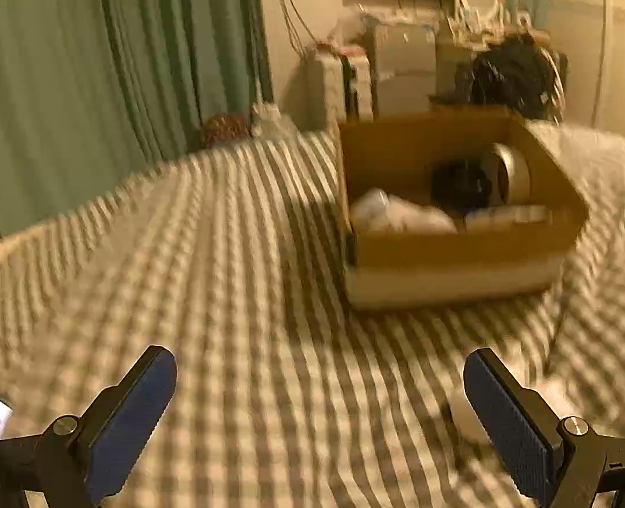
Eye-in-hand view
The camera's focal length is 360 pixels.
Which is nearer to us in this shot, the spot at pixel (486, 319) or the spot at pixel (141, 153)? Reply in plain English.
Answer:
The spot at pixel (486, 319) is the nearer one.
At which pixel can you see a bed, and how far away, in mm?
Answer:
(228, 316), 264 millimeters
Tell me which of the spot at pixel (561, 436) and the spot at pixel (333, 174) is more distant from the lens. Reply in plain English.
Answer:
I think the spot at pixel (333, 174).
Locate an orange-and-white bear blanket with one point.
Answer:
I can't tell, because I don't see any orange-and-white bear blanket.
